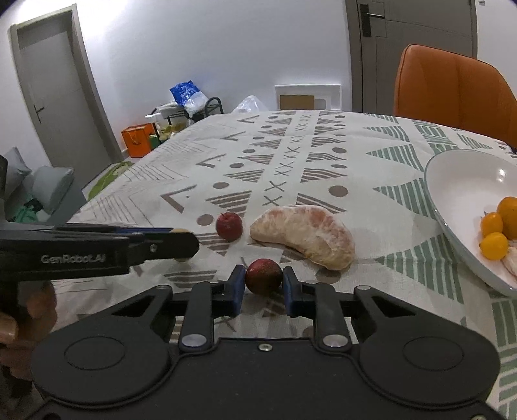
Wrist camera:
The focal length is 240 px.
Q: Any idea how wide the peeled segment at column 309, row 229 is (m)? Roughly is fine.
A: 0.04 meters
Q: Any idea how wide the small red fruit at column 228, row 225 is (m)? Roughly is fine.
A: 0.02 meters
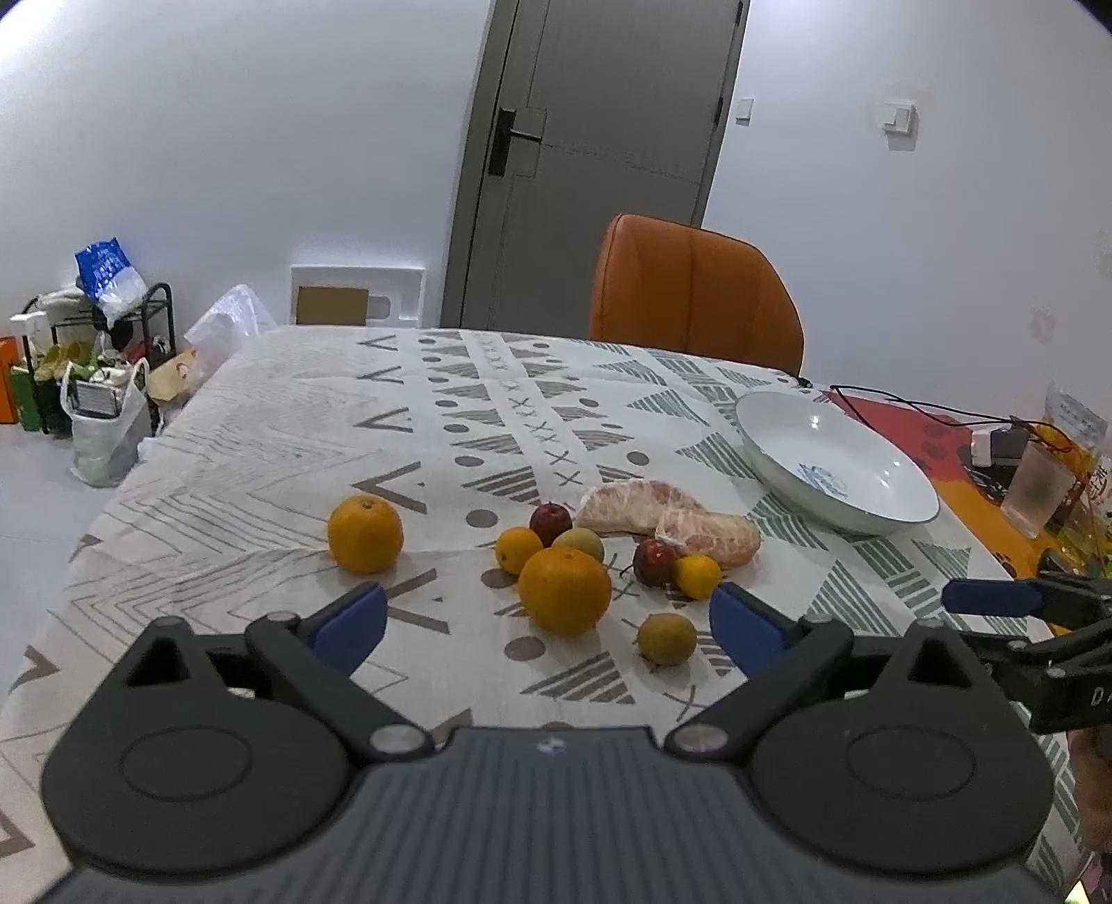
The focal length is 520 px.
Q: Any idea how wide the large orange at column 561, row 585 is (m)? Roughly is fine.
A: 0.04 meters
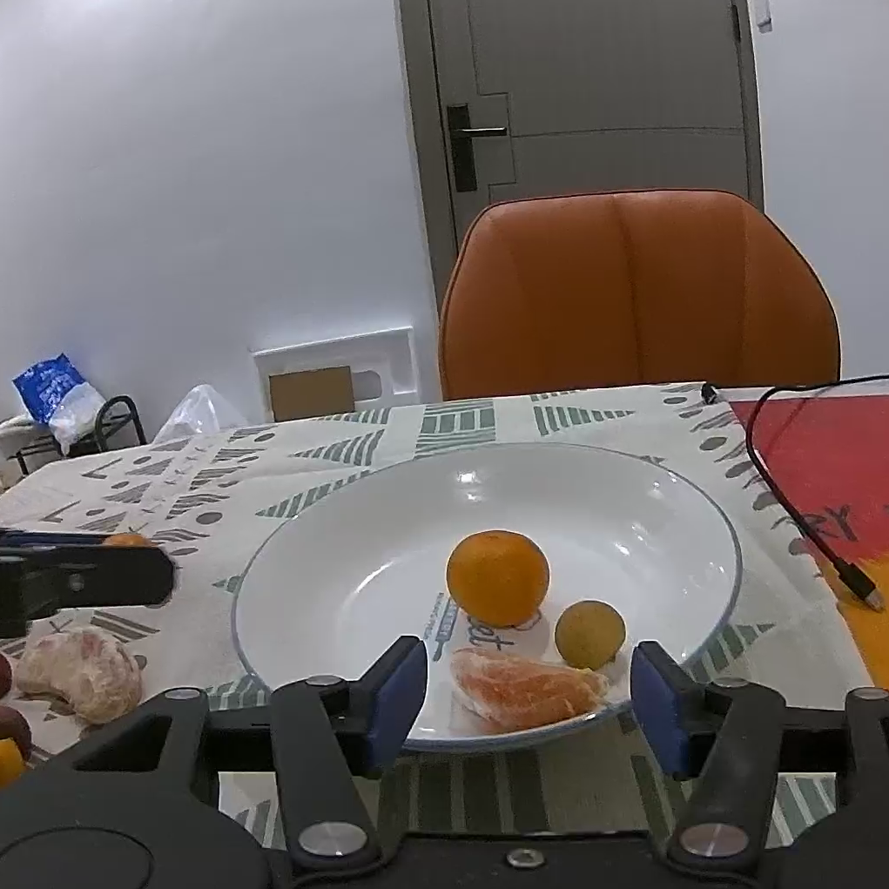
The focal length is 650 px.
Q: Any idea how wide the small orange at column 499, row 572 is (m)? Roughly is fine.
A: 0.04 meters
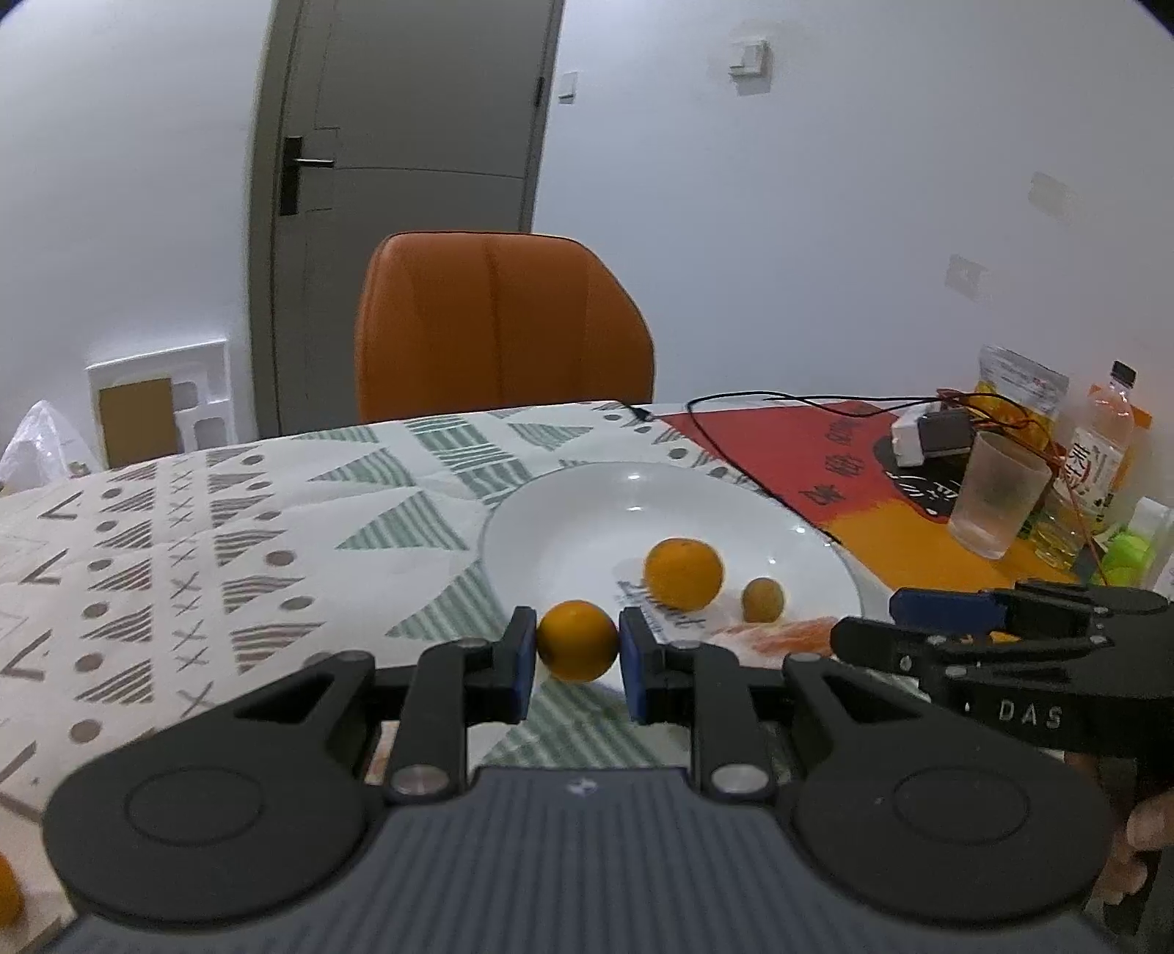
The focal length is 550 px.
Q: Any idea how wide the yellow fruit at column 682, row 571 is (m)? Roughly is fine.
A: 0.04 meters
